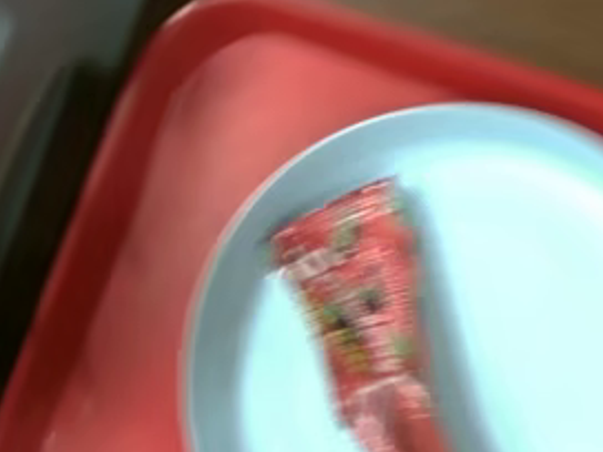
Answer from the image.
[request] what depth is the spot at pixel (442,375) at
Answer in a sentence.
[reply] The spot at pixel (442,375) sits about 24.3 cm away.
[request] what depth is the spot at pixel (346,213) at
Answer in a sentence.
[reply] The spot at pixel (346,213) sits about 25.8 cm away.
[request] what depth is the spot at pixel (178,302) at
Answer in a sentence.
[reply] The spot at pixel (178,302) sits about 29.0 cm away.
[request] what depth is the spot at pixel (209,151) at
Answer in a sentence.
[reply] The spot at pixel (209,151) sits about 29.3 cm away.
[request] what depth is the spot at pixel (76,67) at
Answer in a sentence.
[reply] The spot at pixel (76,67) sits about 29.7 cm away.
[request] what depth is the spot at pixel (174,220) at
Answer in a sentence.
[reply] The spot at pixel (174,220) sits about 29.5 cm away.
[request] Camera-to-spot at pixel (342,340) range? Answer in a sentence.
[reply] I'd estimate 25.2 cm.
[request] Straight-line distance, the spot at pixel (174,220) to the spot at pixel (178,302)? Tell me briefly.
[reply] approx 3.3 cm
